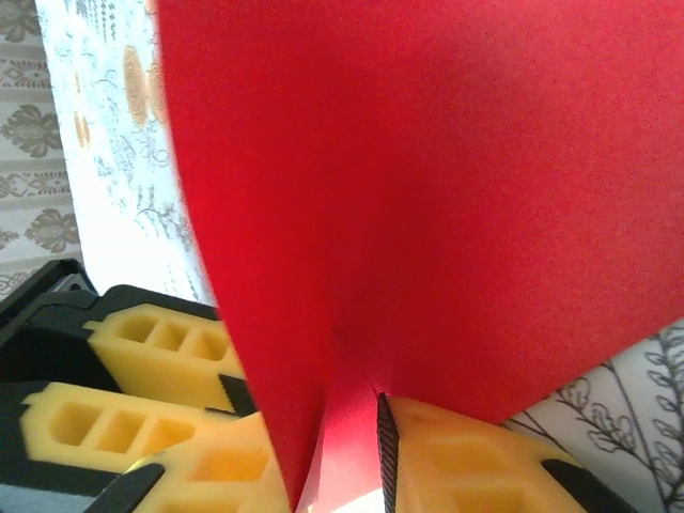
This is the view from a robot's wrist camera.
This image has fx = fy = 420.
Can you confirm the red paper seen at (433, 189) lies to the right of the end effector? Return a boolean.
true
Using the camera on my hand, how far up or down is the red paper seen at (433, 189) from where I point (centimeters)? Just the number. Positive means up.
+5.1
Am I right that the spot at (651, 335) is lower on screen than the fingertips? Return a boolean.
false
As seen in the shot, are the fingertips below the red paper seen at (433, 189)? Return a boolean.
true
